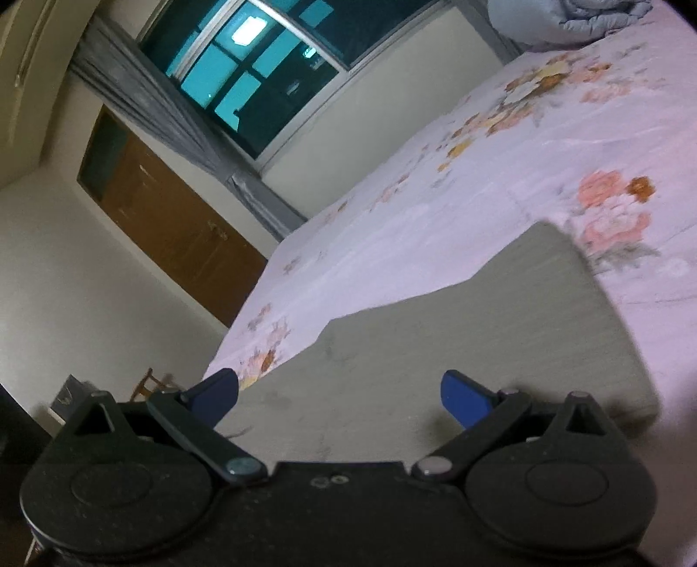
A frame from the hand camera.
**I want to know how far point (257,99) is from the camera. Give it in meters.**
1.617 meters.

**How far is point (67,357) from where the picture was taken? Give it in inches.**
61.5 inches.

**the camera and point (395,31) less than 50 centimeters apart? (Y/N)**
N.

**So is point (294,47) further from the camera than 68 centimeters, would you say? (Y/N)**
Y.

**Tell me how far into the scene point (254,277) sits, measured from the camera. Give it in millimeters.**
2256 millimeters.

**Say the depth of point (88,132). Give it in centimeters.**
168.7 centimeters.

